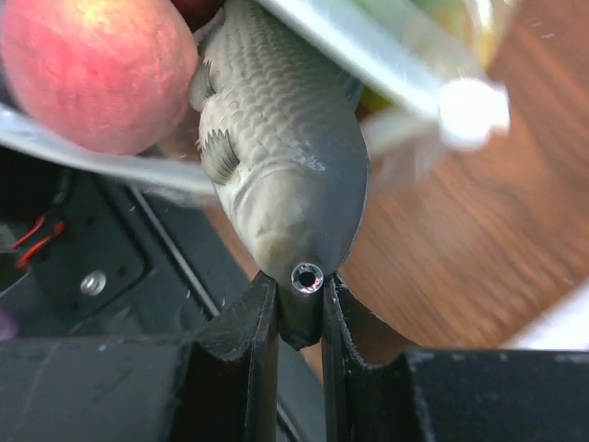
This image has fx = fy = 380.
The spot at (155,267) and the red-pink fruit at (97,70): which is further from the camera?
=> The spot at (155,267).
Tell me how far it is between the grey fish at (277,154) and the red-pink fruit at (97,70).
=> About 7.1 centimeters.
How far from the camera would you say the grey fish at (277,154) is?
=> About 12.4 centimeters.
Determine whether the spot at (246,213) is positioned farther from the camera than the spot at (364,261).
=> Nope.
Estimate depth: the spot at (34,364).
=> About 3.3 centimeters.
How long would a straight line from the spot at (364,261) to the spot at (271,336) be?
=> About 14.8 centimeters.
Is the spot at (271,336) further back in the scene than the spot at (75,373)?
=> Yep.
